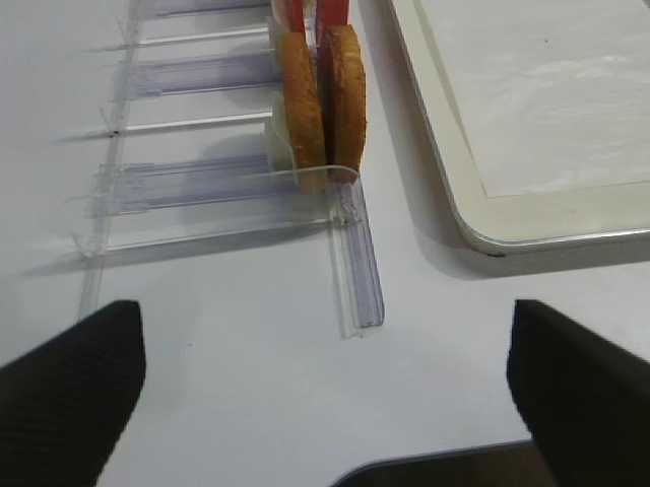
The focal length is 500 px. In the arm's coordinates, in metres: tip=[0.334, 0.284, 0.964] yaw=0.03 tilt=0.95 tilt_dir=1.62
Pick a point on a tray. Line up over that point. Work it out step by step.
Tray: pixel (528, 223)
Spot straight below the gripper: (336, 448)
Error right in the picture ≈ 0.129 m
Error up in the picture ≈ 0.133 m
Picture right, in the arm's axes = (cos(yaw), sin(yaw)) = (cos(0.03), sin(0.03)) = (1.000, 0.030)
Picture up, in the arm's axes = (-sin(yaw), cos(yaw)) = (-0.030, 1.000)
Move = error right × picture right + error up × picture up = 0.129 × (1.000, 0.030) + 0.133 × (-0.030, 1.000) = (0.125, 0.137) m
Target = tip + move = (0.334, 0.284) + (0.125, 0.137) = (0.459, 0.421) m
Distance to move = √(0.125² + 0.137²) = 0.185 m
Lined up to begin with (within 0.02 m)? 0.185 ≥ 0.02, so no
